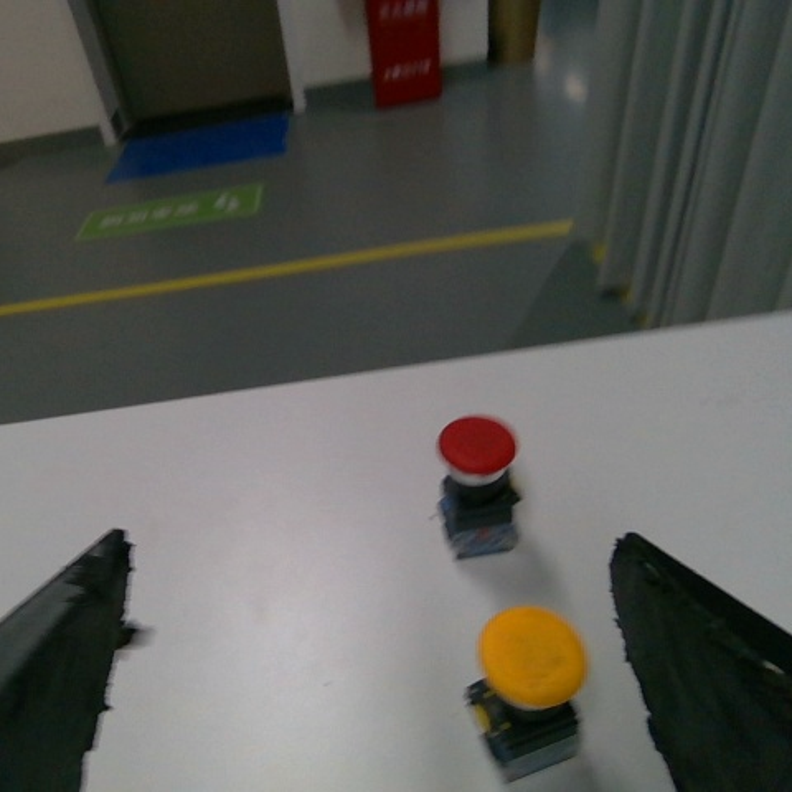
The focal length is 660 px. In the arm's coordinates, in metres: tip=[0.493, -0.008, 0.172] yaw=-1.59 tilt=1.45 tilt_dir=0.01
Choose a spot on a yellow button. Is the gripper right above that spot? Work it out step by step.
Yellow button: pixel (532, 655)
Going straight down, the gripper lands: below the image
Offset right in the image ≈ 0.041 m
Offset up in the image ≈ 0.066 m
Image right, in the arm's axes = (cos(yaw), sin(yaw)) = (cos(-1.59), sin(-1.59)) = (-0.019, -1.000)
Image up, in the arm's axes = (-sin(yaw), cos(yaw)) = (1.000, -0.019)
Move = offset right × image right + offset up × image up = 0.041 × (-0.019, -1.000) + 0.066 × (1.000, -0.019) = (0.065, -0.042) m
Goal = tip + move = (0.493, -0.008) + (0.065, -0.042) = (0.558, -0.050) m
Distance to move = √(0.065² + (-0.042)²) = 0.077 m
Lined up (within 0.02 m)? 0.077 ≥ 0.02, so no
